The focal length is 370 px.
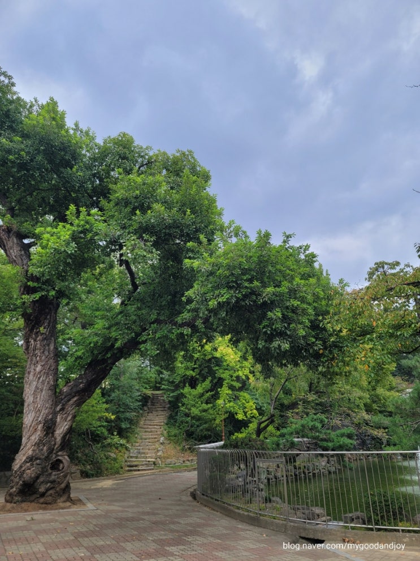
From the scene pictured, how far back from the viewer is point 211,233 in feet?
31.5

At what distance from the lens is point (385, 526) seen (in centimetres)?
584

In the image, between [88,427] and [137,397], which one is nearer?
[88,427]

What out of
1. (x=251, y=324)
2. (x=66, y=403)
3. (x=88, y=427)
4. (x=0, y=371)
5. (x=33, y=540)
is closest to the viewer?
(x=33, y=540)

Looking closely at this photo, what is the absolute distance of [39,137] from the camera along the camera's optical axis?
33.5 feet

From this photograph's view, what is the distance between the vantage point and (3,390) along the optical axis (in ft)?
42.7

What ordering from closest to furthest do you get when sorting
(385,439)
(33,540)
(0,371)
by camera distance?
(33,540)
(0,371)
(385,439)

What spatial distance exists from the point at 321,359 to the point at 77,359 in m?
6.64

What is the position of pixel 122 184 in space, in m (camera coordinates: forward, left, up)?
(9.34, 2.18, 2.41)

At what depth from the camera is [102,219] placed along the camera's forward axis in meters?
9.36

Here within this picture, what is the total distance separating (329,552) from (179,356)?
33.5 feet

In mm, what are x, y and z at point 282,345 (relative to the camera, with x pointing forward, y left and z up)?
(6578, -1287, -1147)

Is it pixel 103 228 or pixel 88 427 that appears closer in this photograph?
pixel 103 228

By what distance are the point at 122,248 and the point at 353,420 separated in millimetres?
18640

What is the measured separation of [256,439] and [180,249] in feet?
30.0

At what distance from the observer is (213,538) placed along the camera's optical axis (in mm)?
6387

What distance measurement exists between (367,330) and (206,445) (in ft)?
26.0

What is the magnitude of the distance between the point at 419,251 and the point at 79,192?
361 inches

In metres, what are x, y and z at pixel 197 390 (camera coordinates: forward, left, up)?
(20.92, 0.70, -6.19)

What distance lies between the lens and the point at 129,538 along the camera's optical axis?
6.12 m

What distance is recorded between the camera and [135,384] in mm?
21797

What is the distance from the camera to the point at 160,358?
12008 millimetres

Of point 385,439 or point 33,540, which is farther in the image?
point 385,439
